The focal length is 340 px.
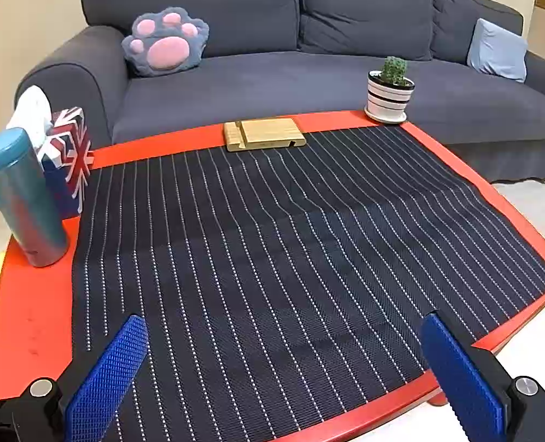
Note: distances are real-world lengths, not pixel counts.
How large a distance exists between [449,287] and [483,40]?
1.48 m

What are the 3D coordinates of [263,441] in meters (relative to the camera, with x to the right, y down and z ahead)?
(-0.008, 0.168, 0.215)

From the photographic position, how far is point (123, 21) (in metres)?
0.91

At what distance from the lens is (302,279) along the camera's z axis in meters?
0.34

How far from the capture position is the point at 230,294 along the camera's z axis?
321 mm

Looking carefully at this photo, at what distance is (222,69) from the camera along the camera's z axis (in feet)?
3.20

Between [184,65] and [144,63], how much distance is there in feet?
0.43

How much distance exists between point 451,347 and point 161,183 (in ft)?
1.42

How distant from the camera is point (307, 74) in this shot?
948 millimetres

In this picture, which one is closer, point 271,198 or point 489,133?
point 271,198

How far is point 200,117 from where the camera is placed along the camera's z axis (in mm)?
728

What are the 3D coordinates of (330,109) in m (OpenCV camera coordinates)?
(0.146, -0.286, 0.813)

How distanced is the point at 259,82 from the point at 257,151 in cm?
44.6

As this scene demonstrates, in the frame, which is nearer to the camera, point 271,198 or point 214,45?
point 271,198

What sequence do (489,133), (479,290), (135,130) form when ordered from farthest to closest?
1. (489,133)
2. (135,130)
3. (479,290)

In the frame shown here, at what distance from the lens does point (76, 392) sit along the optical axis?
0.07 m

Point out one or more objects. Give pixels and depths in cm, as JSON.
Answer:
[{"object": "sofa", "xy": [308, 74], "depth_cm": 94.8}, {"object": "black mat", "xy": [281, 269], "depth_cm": 34.5}, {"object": "orange-red bench", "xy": [31, 318], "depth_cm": 27.9}, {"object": "pot", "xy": [389, 104], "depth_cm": 59.0}, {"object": "flask", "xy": [23, 196], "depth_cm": 27.7}, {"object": "tissue box", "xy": [69, 161], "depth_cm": 37.6}]

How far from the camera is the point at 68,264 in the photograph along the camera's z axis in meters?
0.34
